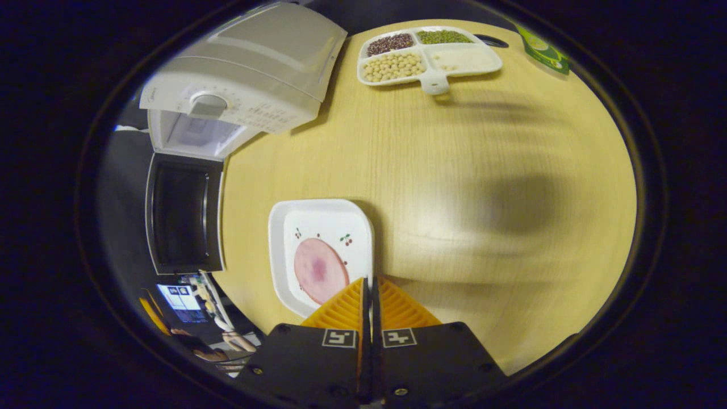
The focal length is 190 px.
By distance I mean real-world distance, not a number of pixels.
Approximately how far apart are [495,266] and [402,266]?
3.03 inches

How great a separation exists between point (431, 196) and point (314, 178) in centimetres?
12.8

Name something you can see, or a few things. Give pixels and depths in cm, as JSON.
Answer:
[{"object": "wooden table", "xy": [454, 170], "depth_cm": 12.5}, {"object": "white plate", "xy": [304, 224], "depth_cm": 19.6}]

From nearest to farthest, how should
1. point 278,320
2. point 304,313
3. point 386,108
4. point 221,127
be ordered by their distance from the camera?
point 386,108 → point 304,313 → point 278,320 → point 221,127

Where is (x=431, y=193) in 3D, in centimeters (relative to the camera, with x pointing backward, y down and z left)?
(-13.4, -1.2, -5.1)

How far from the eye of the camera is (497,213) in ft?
0.35

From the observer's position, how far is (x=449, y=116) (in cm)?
12.5

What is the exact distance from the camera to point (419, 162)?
139mm

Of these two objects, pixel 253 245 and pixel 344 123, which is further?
pixel 253 245

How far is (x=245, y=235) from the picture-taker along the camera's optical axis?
0.30 meters

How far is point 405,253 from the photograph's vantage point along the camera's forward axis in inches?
5.61

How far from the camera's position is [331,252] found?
0.17 meters

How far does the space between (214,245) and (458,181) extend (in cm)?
55.8

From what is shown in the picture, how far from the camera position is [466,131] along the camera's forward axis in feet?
0.39

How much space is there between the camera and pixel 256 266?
10.93 inches

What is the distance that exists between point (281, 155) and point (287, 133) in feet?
0.13

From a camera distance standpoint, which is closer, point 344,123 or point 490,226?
point 490,226

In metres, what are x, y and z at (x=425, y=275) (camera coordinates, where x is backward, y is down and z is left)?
(-0.134, 0.063, -0.048)
